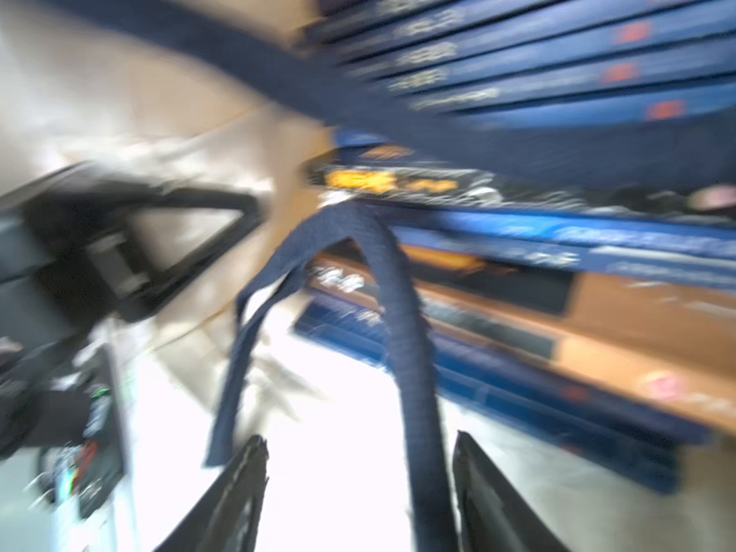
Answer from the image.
**camera to the spot at pixel [366, 71] distance pls
[A] 6.5 inches [B] 4.0 inches**
[A]

**What's the z-distance of the spot at pixel [342, 146] from the camera?
[A] 6.8 inches [B] 3.5 inches**
[A]

**dist the spot at pixel [597, 230] to the spot at pixel [356, 517]?
[A] 7.6 inches [B] 3.6 inches**
[A]

